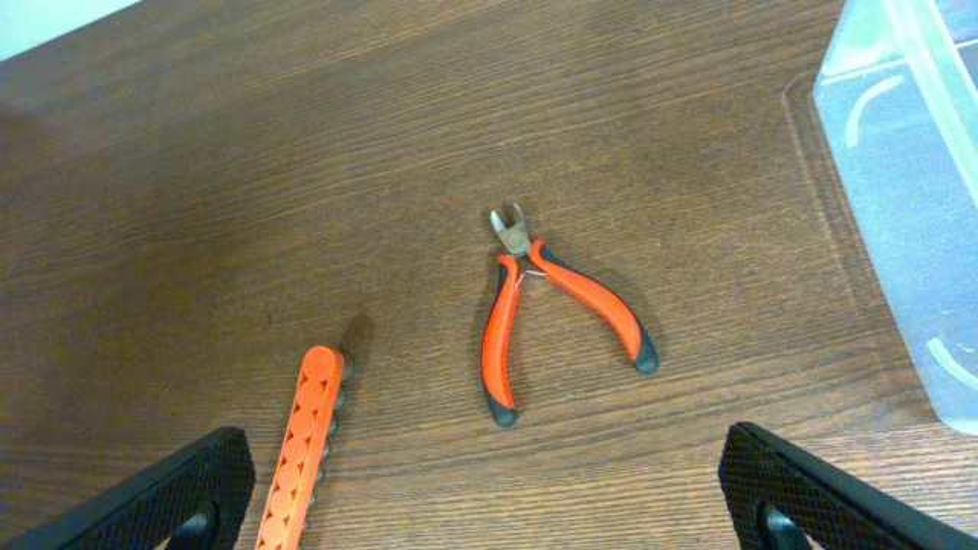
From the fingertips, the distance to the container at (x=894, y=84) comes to 0.173 metres.
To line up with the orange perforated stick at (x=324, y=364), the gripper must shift left.
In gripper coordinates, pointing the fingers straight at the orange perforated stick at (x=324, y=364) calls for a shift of 0.084 metres left and 0.079 metres down.
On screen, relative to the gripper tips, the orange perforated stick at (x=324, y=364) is higher.
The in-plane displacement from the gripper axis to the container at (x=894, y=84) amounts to 0.130 metres right and 0.058 metres up.
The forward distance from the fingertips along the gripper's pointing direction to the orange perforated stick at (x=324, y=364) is 0.137 metres.
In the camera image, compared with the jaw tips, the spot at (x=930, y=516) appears lower.
